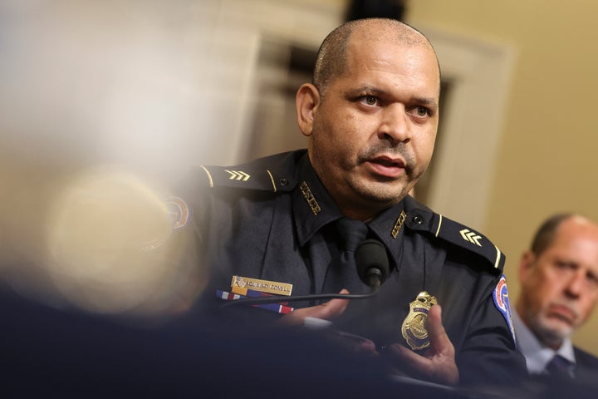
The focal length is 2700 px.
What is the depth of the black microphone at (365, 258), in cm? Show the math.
Edges: (227, 306), (381, 242)
Real size parallel to the image plane ≈ 17.8 cm
Size in the image = sqrt((381 - 227)^2 + (306 - 242)^2) = 167 px
Distance from the camera = focal length * real size / size in the image = 2700 * 17.8 / 167 = 287.8 cm
